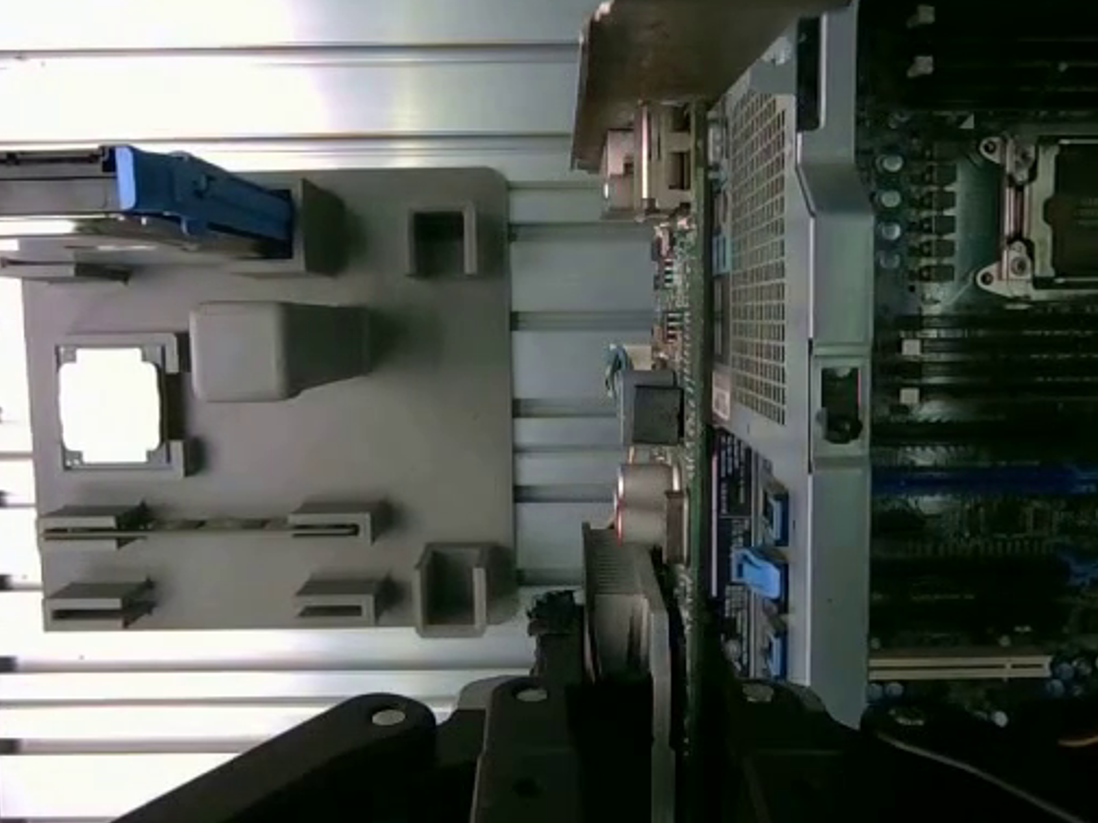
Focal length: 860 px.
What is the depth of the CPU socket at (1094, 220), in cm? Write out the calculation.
True size ≈ 7.2 cm
Opposite edges: (1094, 125), (1094, 295)
Apparent size = 295 - 125 = 170 px
Distance from the camera = focal length · true size / apparent size = 860 · 7.2 / 170 = 36.4 cm
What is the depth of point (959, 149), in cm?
36.4
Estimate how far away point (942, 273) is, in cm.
36.6
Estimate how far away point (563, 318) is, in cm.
38.9
